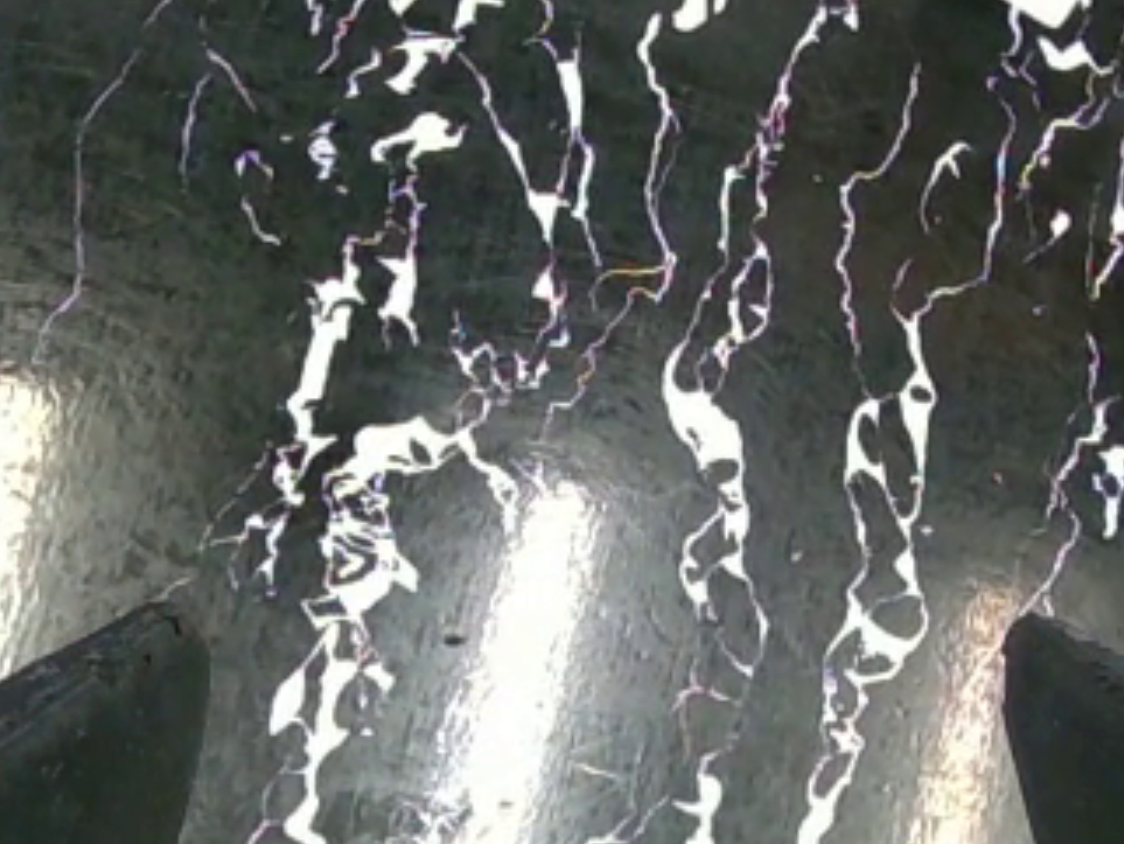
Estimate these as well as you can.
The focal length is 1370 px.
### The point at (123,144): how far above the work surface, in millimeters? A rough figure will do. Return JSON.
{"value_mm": 0}

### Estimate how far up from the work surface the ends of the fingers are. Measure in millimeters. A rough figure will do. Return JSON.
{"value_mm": 200}

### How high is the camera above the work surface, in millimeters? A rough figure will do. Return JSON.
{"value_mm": 343}

